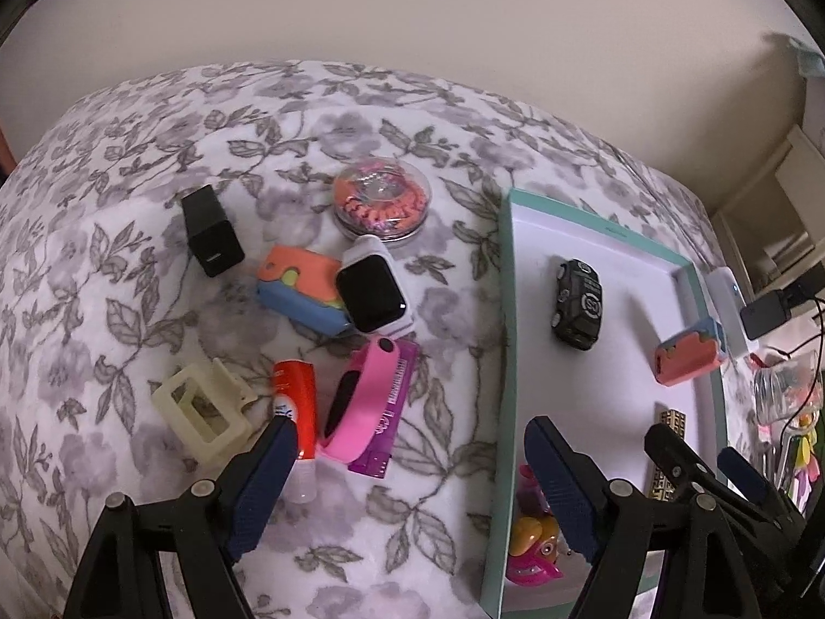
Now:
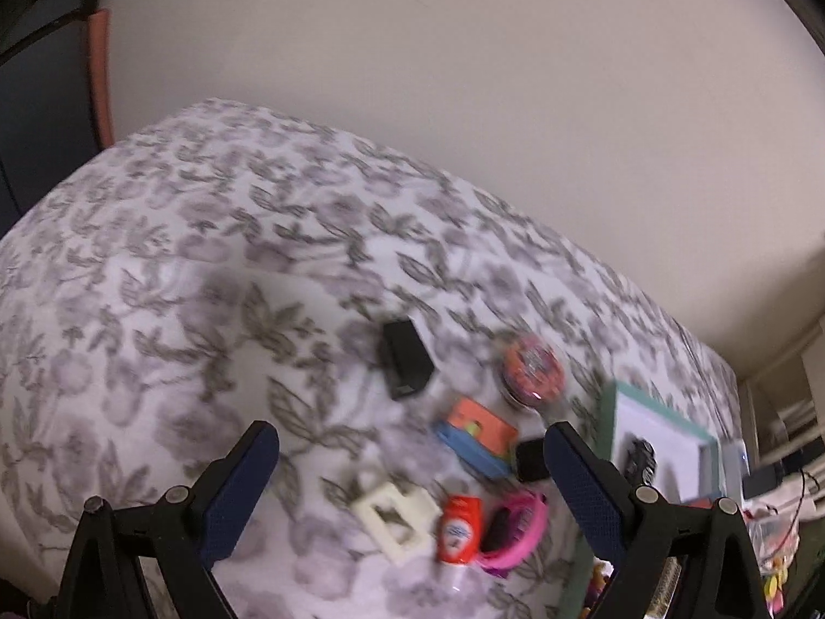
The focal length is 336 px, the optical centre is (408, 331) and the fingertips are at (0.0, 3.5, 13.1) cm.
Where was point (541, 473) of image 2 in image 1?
[381, 309]
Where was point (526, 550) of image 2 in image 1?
[378, 421]
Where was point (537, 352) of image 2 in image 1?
[379, 175]
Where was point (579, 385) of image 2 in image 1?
[463, 207]
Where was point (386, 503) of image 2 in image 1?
[194, 392]
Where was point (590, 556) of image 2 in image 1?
[512, 428]
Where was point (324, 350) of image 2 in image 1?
[150, 254]
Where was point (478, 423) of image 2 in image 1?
[295, 269]
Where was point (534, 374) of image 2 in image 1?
[375, 199]
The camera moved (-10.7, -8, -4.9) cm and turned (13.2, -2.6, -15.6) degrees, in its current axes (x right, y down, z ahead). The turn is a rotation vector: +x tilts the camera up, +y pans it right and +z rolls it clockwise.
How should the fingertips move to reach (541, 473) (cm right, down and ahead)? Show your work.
Match in image 1: (381, 309)
Lens distortion: too large to triangulate
Depth ≈ 22.2 cm
Right of the camera ≈ 9.9 cm
Down from the camera ≈ 10.6 cm
From the fingertips = (right, down, depth) − fingertips = (9.9, 10.6, 22.2) − (0.0, 3.5, 13.1) = (9.9, 7.1, 9.1) cm
Is that point where the fingertips would close? no
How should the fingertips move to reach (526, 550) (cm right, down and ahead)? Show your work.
Match in image 1: (378, 421)
Lens distortion: too large to triangulate
Depth ≈ 18.1 cm
Right of the camera ≈ 7.9 cm
Down from the camera ≈ 14.7 cm
From the fingertips = (right, down, depth) − fingertips = (7.9, 14.7, 18.1) − (0.0, 3.5, 13.1) = (7.9, 11.2, 5.0) cm
Is that point where the fingertips would close? no
